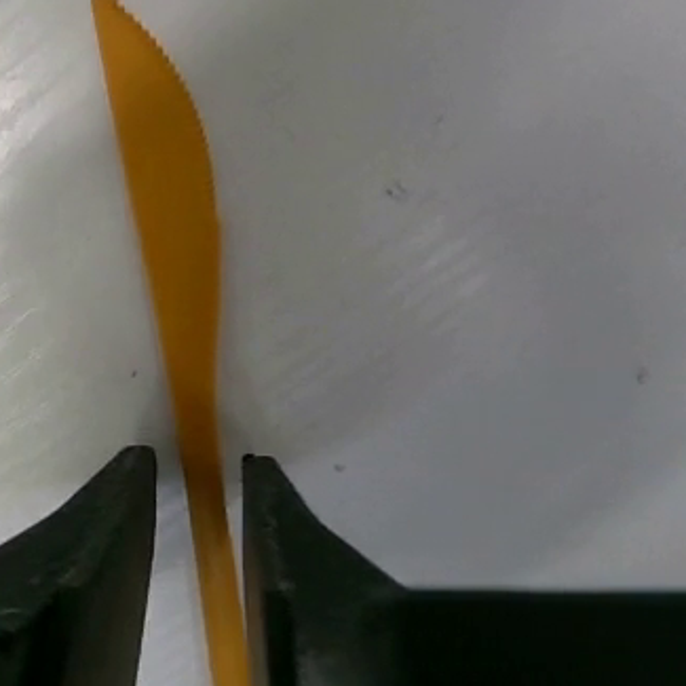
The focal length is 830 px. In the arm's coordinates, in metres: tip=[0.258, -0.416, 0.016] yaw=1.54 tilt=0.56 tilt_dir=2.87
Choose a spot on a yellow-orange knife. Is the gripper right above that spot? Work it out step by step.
Yellow-orange knife: at (163, 144)
Going straight down, the gripper lands at: (191, 464)
Gap right in the image ≈ -0.005 m
Gap up in the image ≈ 0.057 m
Image right, in the arm's axes = (cos(yaw), sin(yaw)) = (cos(1.54), sin(1.54)) = (0.031, 1.000)
Image up, in the arm's axes = (-sin(yaw), cos(yaw)) = (-1.000, 0.031)
Move = gap right × image right + gap up × image up = -0.005 × (0.031, 1.000) + 0.057 × (-1.000, 0.031) = (-0.057, -0.003) m
Target = tip + move = (0.258, -0.416) + (-0.057, -0.003) = (0.201, -0.419) m
Distance to move = √((-0.057)² + (-0.003)²) = 0.057 m
Lined up (within 0.02 m)? 0.057 ≥ 0.02, so no
